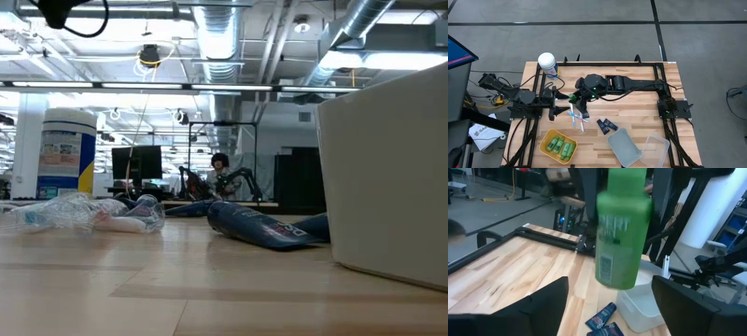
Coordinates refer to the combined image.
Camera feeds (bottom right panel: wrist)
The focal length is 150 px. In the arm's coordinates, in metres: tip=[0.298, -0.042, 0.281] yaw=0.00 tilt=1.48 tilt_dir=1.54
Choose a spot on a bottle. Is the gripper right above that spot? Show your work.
Bottle: at (622, 228)
Where the gripper would land: (612, 279)
Gap right in the picture ≈ -0.004 m
Gap up in the picture ≈ 0.007 m
Picture right, in the arm's axes = (cos(yaw), sin(yaw)) = (cos(0.00), sin(0.00)) = (1.000, 0.000)
Picture up, in the arm's axes = (-sin(yaw), cos(yaw)) = (0.000, 1.000)
Move = gap right × picture right + gap up × picture up = -0.004 × (1.000, 0.000) + 0.007 × (0.000, 1.000) = (-0.004, 0.007) m
Target = tip + move = (0.298, -0.042) + (-0.004, 0.007) = (0.294, -0.035) m
Distance to move = √((-0.004)² + 0.007²) = 0.008 m
Lined up (within 0.02 m)? 0.008 < 0.02, so yes
